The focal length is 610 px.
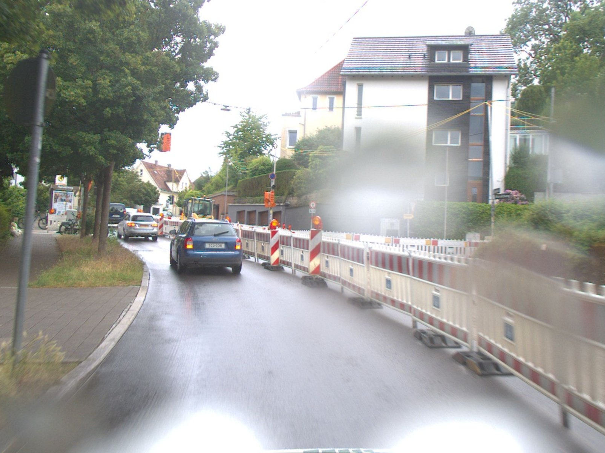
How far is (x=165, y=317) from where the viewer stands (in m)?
9.20

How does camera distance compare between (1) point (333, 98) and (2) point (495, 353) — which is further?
(1) point (333, 98)

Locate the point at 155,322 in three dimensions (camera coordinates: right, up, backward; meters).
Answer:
(-2.10, -1.32, -8.85)

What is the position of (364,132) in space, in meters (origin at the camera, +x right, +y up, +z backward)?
(3.99, 5.77, -39.26)

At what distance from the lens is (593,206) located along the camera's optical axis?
18.0 meters

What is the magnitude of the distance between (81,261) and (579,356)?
44.8 feet

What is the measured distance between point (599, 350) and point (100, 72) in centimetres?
1419

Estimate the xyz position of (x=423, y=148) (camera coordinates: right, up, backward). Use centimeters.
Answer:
(764, 472, -3841)

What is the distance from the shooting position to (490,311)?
21.2ft

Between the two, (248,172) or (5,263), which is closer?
(5,263)

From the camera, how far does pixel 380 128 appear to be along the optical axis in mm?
39075

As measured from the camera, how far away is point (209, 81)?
1812 centimetres

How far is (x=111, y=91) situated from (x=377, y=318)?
9.38 meters

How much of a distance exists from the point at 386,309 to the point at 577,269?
924 cm

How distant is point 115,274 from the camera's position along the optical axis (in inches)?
563

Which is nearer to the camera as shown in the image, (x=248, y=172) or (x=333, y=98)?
(x=248, y=172)

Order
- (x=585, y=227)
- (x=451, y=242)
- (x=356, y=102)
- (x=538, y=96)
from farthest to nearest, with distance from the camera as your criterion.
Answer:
(x=538, y=96)
(x=356, y=102)
(x=451, y=242)
(x=585, y=227)

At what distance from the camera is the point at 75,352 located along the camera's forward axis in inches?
265

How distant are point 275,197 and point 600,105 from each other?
21067mm

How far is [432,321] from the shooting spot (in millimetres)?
8156

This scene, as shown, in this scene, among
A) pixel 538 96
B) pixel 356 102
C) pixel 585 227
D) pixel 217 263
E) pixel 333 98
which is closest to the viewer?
pixel 217 263

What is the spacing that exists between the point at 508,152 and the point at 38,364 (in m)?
35.5

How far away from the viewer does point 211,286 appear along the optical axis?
44.4 feet
